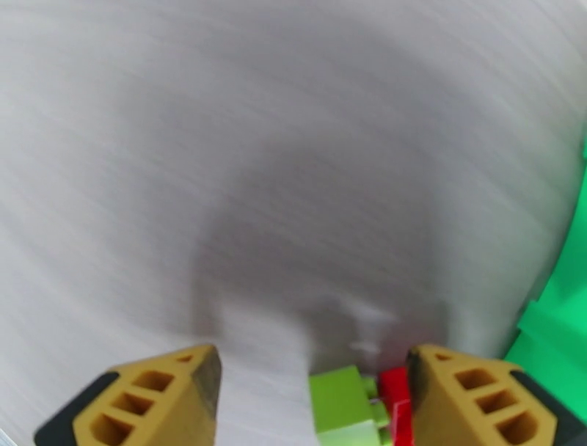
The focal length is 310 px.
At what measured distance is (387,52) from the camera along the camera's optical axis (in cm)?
9.2

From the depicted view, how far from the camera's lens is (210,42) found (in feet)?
0.288

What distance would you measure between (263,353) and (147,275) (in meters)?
0.051

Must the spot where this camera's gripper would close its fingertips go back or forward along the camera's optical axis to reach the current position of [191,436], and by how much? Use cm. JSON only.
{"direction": "back", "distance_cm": 3.0}

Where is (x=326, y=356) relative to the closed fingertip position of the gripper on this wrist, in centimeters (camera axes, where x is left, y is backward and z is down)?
(-0.5, -1.5, 0.5)

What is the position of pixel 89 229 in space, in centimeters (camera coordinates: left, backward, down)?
(8.3, -9.3, 0.6)

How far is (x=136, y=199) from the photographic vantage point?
9.3 cm

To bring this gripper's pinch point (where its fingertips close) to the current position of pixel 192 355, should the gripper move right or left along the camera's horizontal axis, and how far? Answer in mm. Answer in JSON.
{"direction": "left", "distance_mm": 36}

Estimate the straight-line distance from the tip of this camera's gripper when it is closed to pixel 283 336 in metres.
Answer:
0.017

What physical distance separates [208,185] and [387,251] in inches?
2.46

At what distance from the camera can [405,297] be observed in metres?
0.104

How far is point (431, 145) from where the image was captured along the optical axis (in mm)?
97

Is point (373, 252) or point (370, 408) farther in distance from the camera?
point (373, 252)

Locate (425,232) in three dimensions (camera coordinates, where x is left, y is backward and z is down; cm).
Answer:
(-4.1, -10.1, 0.6)

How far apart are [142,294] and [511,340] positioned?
0.164 meters

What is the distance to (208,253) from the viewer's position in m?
0.097

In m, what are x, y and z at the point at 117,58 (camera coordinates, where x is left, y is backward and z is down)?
(0.071, -0.085, -0.058)

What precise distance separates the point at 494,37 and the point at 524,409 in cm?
13.3

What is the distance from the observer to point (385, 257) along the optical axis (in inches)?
3.99

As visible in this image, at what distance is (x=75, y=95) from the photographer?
0.280 ft

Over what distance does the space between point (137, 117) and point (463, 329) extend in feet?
0.490

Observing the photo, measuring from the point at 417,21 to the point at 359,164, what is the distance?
0.200 feet

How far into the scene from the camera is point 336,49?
0.091 m
